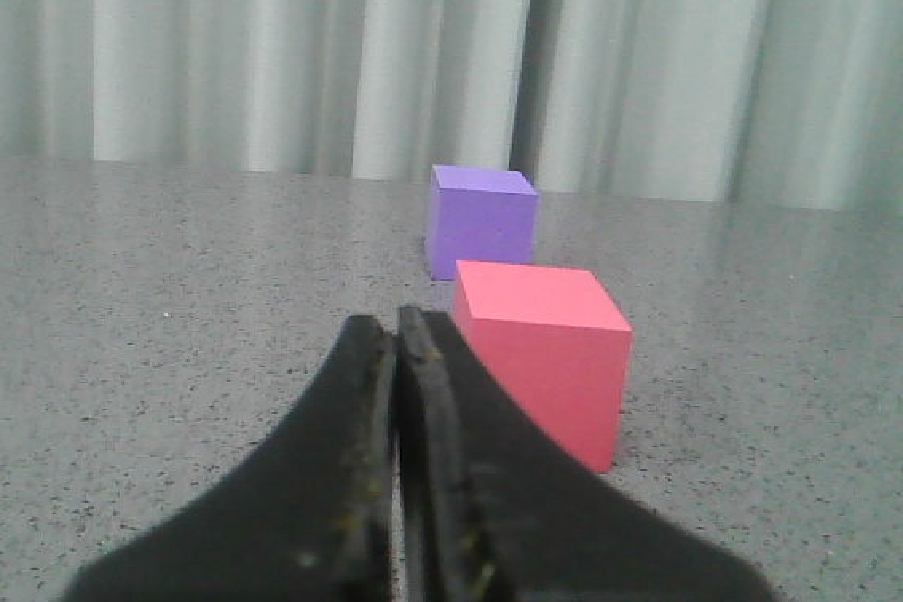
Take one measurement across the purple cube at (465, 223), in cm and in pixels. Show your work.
Actual span: about 6.6 cm
Edge pixels: (427, 221), (534, 228)
Span in pixels = sqrt((534 - 427)^2 + (228 - 221)^2) = 107 px
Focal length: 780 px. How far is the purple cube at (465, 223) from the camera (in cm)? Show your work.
Depth = focal length * actual span / span in pixels = 780 * 6.6 / 107 = 48.1 cm
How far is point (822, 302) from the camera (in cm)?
50.6
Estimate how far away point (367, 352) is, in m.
0.104
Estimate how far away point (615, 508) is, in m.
0.068
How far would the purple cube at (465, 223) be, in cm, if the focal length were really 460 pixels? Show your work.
Depth = focal length * actual span / span in pixels = 460 * 6.6 / 107 = 28.4 cm
